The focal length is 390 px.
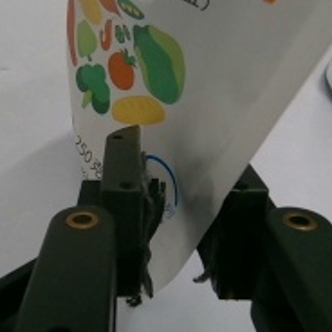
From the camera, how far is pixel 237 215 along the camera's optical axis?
0.080 meters

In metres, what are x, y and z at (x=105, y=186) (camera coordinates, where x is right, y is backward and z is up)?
(-0.012, -0.076, -0.004)

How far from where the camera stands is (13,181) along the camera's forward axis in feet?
0.445

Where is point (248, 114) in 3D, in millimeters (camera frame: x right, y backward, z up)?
(14, -69, 9)

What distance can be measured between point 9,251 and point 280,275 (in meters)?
0.089

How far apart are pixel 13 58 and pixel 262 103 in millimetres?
130

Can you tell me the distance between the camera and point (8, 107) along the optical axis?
5.87 inches

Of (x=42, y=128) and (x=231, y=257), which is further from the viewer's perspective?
(x=42, y=128)

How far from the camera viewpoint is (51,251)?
0.205 ft

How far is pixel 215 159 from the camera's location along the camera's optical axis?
0.078m

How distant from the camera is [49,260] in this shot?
6.1cm

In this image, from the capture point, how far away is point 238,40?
0.067m

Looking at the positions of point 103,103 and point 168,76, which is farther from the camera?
point 103,103

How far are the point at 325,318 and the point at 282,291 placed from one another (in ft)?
0.062

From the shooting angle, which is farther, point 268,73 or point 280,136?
point 280,136

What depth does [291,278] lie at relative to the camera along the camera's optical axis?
0.065 m

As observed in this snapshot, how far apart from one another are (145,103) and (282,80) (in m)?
0.037

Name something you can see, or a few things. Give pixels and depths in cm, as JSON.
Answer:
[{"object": "pouch", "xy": [213, 56], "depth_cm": 7.2}]
